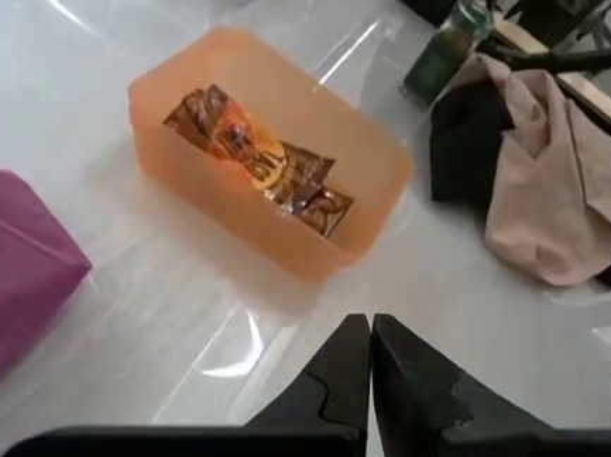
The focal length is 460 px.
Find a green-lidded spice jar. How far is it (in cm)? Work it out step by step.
Position in the image: (466, 27)
Opposite edges: (431, 39), (463, 62)
Apparent size = sqrt((463 - 431)^2 + (62 - 39)^2) = 39 px
True size: about 4.0 cm
Distance from the camera = focal length * true size / apparent size = 460 * 4.0 / 39 = 47.2 cm
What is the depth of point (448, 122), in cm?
47.4
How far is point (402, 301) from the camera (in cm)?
37.7
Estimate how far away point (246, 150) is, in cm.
35.7
